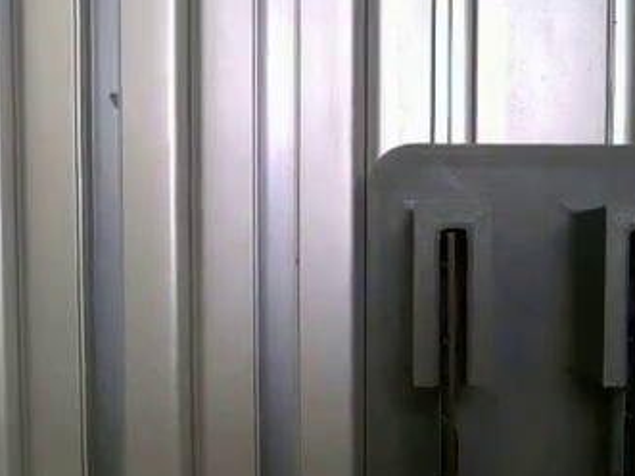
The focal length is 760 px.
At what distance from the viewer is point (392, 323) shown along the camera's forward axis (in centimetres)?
16.2

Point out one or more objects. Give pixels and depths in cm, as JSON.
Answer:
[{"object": "counter", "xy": [2, 227], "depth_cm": 17.8}, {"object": "ram", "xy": [449, 313], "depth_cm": 14.0}, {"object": "grey holder", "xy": [540, 187], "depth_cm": 15.8}]

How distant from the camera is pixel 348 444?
168mm

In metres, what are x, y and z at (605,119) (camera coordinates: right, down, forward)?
(0.064, -0.026, 0.167)

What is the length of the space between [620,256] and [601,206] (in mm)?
11

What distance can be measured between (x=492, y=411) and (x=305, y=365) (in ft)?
0.14

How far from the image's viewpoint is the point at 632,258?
0.14 meters

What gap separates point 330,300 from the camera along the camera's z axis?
170mm

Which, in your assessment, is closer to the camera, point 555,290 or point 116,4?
point 555,290

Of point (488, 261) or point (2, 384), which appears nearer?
point (488, 261)

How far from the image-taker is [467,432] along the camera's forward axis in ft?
0.52

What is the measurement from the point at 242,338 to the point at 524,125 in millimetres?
79

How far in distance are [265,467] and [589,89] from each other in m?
0.11

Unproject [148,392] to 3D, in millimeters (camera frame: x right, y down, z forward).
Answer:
(-38, 35, 173)

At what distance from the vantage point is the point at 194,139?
0.573 feet

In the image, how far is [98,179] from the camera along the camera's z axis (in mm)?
177

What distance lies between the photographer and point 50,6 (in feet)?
0.59
